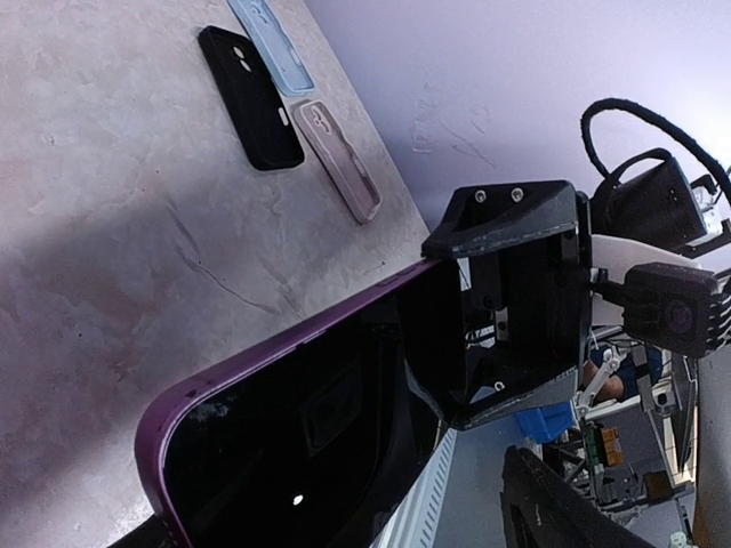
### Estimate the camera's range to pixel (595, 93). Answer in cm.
57.1 centimeters.

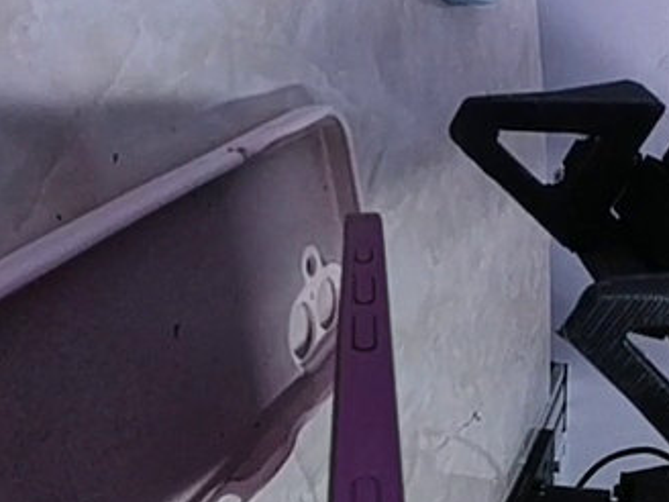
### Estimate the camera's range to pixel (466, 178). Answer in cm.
35.6 centimeters.

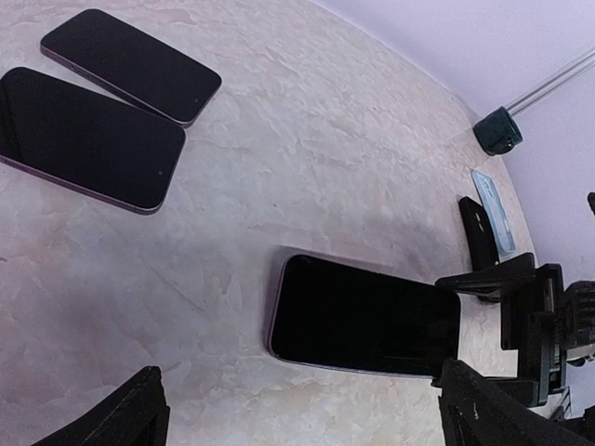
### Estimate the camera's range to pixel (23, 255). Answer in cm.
13.1 centimeters.

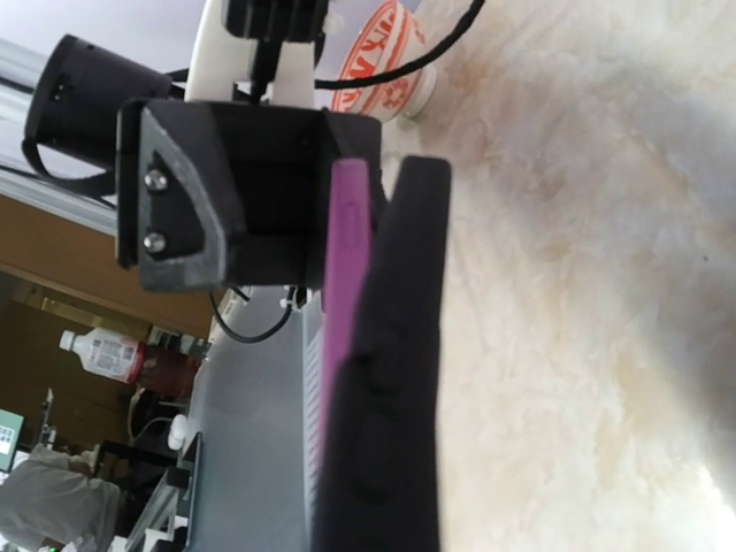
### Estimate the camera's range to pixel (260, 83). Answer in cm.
21.3 centimeters.

